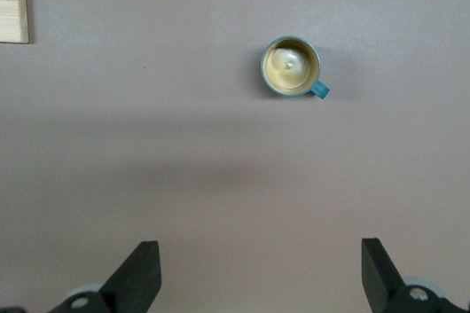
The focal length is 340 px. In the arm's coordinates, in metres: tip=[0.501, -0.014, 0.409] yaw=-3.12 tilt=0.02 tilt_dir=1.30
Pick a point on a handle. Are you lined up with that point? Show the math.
Handle: pixel (319, 89)
Going straight down, the gripper lands at: (277, 120)
Gap right in the image ~ 0.067 m
Gap up in the image ~ 0.054 m
Image right, in the arm's axes = (cos(yaw), sin(yaw)) = (cos(-3.12), sin(-3.12)) = (-1.000, -0.022)
Image up, in the arm's axes = (-sin(yaw), cos(yaw)) = (0.022, -1.000)
Move = gap right * image right + gap up * image up = 0.067 * (-1.000, -0.022) + 0.054 * (0.022, -1.000) = (-0.066, -0.055) m
Goal = tip + move = (0.501, -0.014) + (-0.066, -0.055) = (0.435, -0.069) m
Length of the move = sqrt((-0.066)**2 + (-0.055)**2) = 0.086 m
Lined up (within 0.02 m)? 0.086 >= 0.02, so no
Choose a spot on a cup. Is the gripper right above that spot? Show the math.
Cup: pixel (289, 60)
Going straight down, the gripper lands at: (277, 120)
Gap right in the image ~ 0.020 m
Gap up in the image ~ 0.100 m
Image right, in the arm's axes = (cos(yaw), sin(yaw)) = (cos(-3.12), sin(-3.12)) = (-1.000, -0.022)
Image up, in the arm's axes = (-sin(yaw), cos(yaw)) = (0.022, -1.000)
Move = gap right * image right + gap up * image up = 0.020 * (-1.000, -0.022) + 0.100 * (0.022, -1.000) = (-0.018, -0.100) m
Goal = tip + move = (0.501, -0.014) + (-0.018, -0.100) = (0.483, -0.114) m
Length of the move = sqrt((-0.018)**2 + (-0.100)**2) = 0.102 m
Lined up (within 0.02 m)? 0.102 >= 0.02, so no
